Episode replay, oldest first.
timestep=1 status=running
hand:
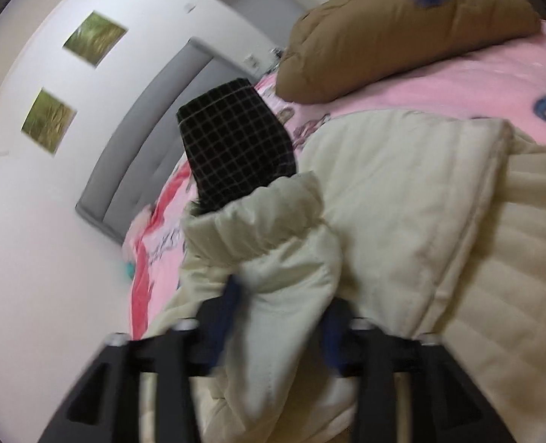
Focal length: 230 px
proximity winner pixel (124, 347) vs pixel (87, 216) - Pixel (124, 347).
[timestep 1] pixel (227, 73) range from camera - 1.38 m.
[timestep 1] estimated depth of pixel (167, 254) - 0.73 m.
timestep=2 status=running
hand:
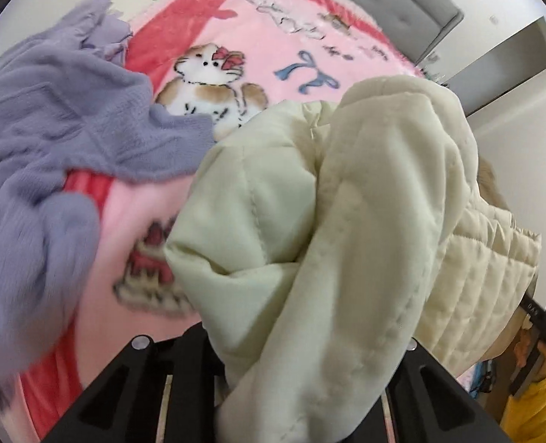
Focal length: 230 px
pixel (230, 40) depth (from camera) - 0.36 m.
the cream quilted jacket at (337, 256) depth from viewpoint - 0.06 m.
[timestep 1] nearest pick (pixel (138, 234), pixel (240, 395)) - Pixel (240, 395).
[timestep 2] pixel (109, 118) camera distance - 0.20 m.
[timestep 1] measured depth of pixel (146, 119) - 1.32 m.
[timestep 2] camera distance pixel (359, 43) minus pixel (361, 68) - 0.09 m.
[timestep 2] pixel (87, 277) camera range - 0.18 m.
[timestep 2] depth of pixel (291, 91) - 0.38 m.
